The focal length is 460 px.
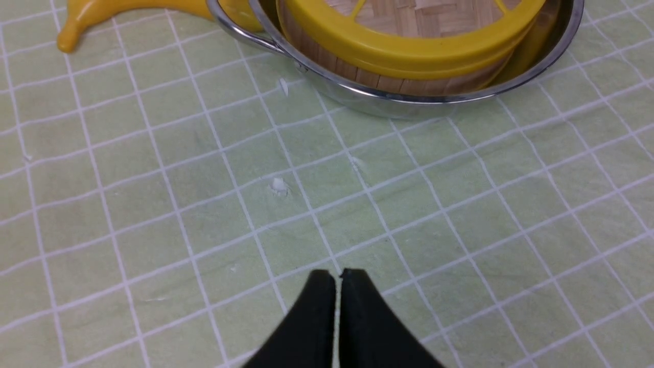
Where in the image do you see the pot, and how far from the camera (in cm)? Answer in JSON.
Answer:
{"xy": [393, 106], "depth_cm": 33.6}

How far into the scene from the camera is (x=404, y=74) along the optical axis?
0.32 m

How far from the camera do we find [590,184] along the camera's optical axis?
369 millimetres

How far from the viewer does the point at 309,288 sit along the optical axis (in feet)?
0.34

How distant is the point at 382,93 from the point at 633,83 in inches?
10.07

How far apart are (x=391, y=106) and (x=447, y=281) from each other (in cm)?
13.3

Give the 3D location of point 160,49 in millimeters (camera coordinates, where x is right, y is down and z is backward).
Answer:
(-146, -122, -402)

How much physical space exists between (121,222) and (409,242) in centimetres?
21.0

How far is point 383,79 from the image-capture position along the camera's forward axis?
0.33m

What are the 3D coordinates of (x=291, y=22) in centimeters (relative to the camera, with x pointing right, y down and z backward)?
(-2.8, -12.4, -34.3)

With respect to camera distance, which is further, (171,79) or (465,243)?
(171,79)

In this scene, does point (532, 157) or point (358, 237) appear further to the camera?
point (532, 157)

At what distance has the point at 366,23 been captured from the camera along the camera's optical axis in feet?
1.03

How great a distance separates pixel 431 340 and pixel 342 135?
17.0 cm

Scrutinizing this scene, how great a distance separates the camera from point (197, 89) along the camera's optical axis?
1.270 ft

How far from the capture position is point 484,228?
348 millimetres

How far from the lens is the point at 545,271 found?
337mm

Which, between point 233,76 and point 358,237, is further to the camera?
point 233,76
